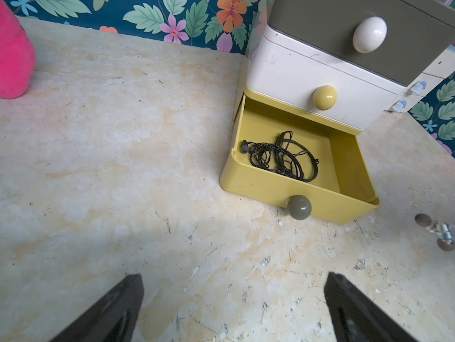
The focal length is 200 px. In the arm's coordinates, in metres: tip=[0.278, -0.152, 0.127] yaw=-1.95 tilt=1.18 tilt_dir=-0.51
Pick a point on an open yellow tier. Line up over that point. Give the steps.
Open yellow tier: at (270, 188)
Spot straight below the gripper: (201, 313)
Error right in the image ≈ 0.064 m
Error up in the image ≈ 0.118 m
Image right, in the arm's axes = (cos(yaw), sin(yaw)) = (cos(-1.95), sin(-1.95)) = (-0.370, -0.929)
Image up, in the arm's axes = (-sin(yaw), cos(yaw)) = (0.929, -0.370)
Move = error right × image right + error up × image up = 0.064 × (-0.370, -0.929) + 0.118 × (0.929, -0.370) = (0.086, -0.103) m
Goal = tip + move = (0.278, -0.152) + (0.086, -0.103) = (0.364, -0.255) m
Distance to move = √(0.086² + (-0.103)²) = 0.134 m
Already lined up (within 0.02 m)? 0.134 ≥ 0.02, so no
